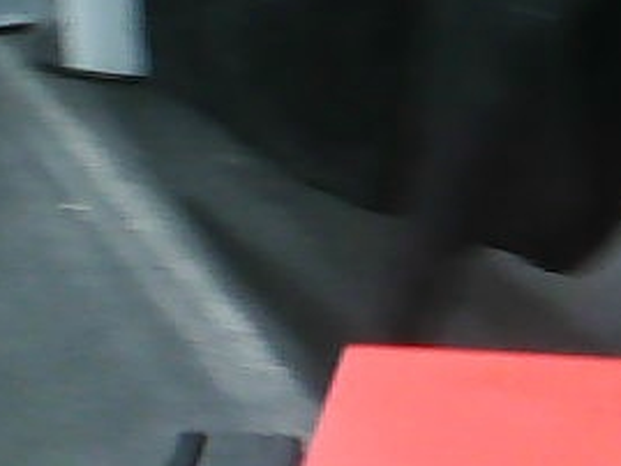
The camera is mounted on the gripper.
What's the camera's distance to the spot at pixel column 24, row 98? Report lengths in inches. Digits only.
38.9
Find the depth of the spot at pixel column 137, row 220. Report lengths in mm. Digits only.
784
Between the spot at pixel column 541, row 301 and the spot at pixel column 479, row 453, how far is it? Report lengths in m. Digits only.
0.613
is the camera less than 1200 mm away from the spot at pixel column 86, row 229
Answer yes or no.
Yes
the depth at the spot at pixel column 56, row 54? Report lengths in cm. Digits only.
109.8
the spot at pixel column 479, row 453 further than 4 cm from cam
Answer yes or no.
Yes
